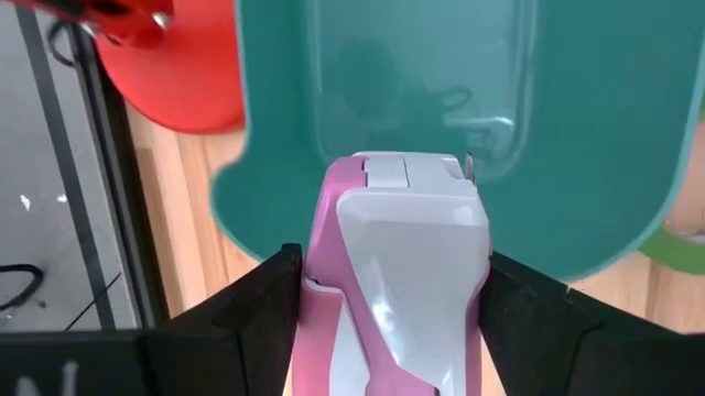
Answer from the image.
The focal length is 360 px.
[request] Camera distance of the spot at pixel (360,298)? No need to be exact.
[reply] 85 mm.
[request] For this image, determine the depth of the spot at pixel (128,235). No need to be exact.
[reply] 291 mm.
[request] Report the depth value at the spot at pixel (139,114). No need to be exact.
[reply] 283 mm.
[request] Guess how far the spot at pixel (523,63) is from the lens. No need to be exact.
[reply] 225 mm.
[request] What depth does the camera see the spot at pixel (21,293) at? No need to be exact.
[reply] 1546 mm.
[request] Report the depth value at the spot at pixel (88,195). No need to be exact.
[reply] 1366 mm.
